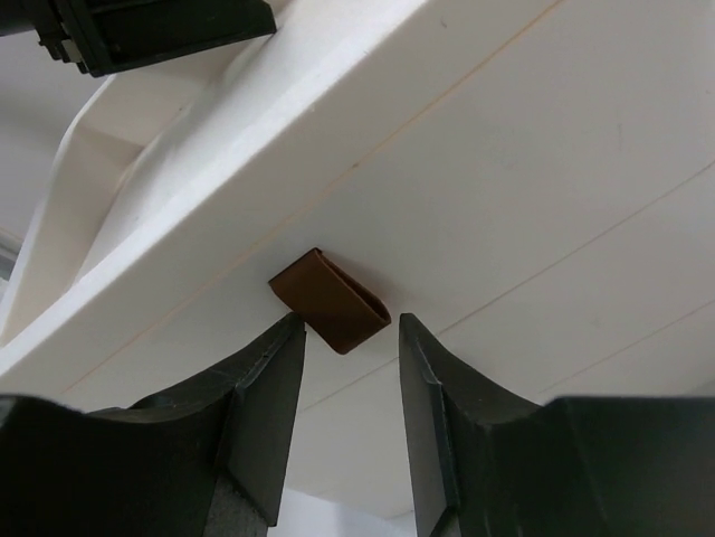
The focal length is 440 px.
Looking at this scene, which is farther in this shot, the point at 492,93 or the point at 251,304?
the point at 251,304

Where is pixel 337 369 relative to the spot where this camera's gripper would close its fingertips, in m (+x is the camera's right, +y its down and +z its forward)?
(-0.006, 0.021, 0.022)

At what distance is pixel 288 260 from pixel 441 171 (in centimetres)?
5.1

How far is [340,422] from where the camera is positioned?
199 mm

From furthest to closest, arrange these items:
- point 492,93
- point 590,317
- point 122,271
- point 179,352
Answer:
point 590,317 → point 179,352 → point 122,271 → point 492,93

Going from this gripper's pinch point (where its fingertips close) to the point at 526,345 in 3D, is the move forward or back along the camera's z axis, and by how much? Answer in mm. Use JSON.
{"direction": "forward", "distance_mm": 30}

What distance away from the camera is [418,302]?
15.2 cm

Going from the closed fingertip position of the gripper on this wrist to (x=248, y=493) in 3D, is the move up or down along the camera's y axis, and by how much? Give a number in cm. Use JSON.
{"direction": "down", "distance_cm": 2.3}

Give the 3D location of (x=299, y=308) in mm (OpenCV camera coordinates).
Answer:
(-21, 13, 138)

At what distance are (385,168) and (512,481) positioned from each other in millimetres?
88

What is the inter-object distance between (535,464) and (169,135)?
0.27m

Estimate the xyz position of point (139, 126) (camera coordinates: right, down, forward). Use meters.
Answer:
(-0.143, -0.087, 0.273)

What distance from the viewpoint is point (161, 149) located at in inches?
9.51

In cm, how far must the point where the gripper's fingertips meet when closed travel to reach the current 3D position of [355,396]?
5.1

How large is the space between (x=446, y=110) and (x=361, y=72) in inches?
0.91

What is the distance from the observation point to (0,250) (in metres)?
0.61

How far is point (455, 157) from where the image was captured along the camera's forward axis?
0.12 metres

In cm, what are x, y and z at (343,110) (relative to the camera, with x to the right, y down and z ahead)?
(-0.6, -3.7, 10.3)

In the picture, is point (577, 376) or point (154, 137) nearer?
point (577, 376)

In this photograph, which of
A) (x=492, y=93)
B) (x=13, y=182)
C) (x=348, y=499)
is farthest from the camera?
(x=13, y=182)

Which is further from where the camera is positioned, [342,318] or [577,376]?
[577,376]

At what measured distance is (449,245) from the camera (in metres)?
0.14

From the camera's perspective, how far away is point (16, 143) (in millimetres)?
548

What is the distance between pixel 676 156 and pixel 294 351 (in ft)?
0.41

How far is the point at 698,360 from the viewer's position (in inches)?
8.31

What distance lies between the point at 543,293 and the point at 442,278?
42 mm

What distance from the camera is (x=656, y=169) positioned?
131 millimetres
